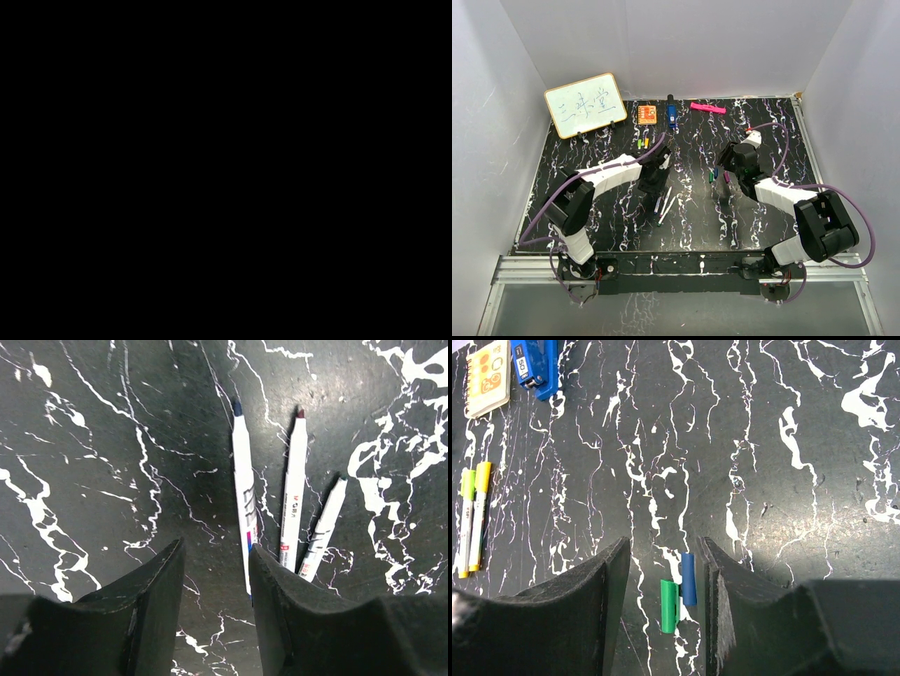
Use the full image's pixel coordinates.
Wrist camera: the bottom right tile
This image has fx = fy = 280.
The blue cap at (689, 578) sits 80 mm from the gripper's fingertips.
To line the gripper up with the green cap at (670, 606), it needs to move 3 mm to the right.
